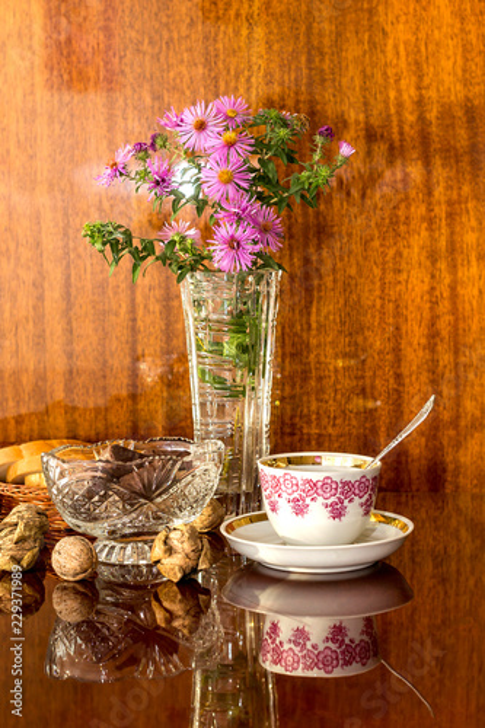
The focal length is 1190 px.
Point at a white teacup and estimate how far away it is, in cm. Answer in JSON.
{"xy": [318, 497], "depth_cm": 85.9}
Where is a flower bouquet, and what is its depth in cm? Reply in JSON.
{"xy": [229, 254], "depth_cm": 102.1}
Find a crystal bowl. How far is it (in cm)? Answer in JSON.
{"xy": [131, 489], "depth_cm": 89.8}
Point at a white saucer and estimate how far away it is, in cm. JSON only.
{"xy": [316, 556], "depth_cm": 85.1}
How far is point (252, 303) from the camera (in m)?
1.042
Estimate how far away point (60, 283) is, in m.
1.259
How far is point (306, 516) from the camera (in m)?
0.864
